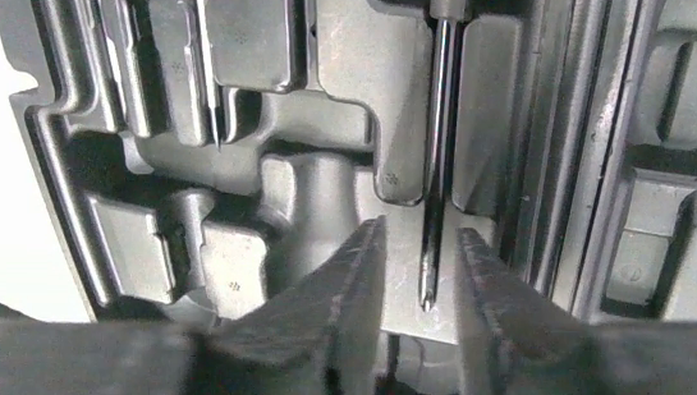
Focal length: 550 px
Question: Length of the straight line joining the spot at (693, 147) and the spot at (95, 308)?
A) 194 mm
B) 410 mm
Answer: A) 194 mm

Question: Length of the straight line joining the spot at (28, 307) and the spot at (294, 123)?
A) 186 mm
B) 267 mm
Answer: A) 186 mm

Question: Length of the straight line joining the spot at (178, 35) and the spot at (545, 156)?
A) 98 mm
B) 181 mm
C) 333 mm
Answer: A) 98 mm

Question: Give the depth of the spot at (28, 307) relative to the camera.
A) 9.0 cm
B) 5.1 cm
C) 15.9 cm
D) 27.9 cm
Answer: D) 27.9 cm

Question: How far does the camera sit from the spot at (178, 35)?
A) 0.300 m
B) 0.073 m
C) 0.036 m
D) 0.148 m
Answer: D) 0.148 m

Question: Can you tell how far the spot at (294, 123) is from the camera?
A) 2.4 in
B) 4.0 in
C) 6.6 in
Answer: C) 6.6 in

